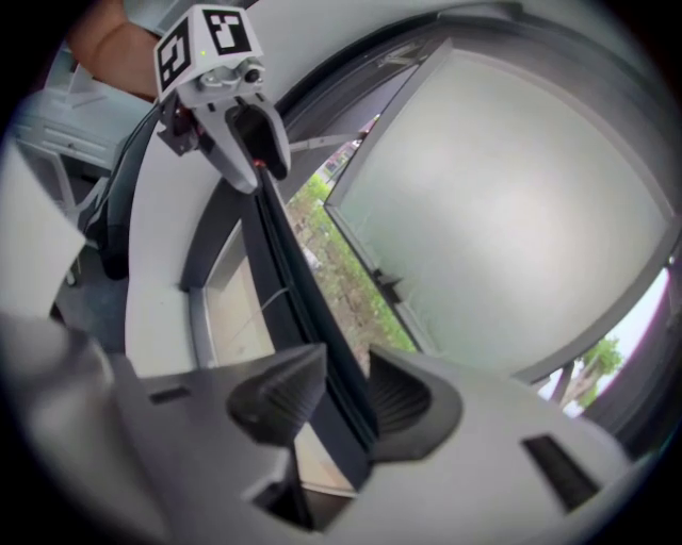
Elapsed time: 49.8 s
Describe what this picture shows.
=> A fisheye view from a gripper shows its dark ribbed fingertips near a dark window frame, with a second gripper bearing square markers at the top, an open frosted pane and greenery outside.
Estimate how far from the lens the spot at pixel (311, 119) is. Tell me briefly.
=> Roughly 34.1 centimeters.
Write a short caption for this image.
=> Two grippers at an open frosted window
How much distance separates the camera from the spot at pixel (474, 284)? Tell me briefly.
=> The camera is 30.7 centimeters from the spot at pixel (474, 284).
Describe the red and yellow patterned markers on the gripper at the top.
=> The patterned markers on that gripper are black and white, not red and yellow.
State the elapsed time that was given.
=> The elapsed time given is 49.8 s.
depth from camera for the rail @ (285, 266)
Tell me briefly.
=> 20.6 centimeters, roughly.
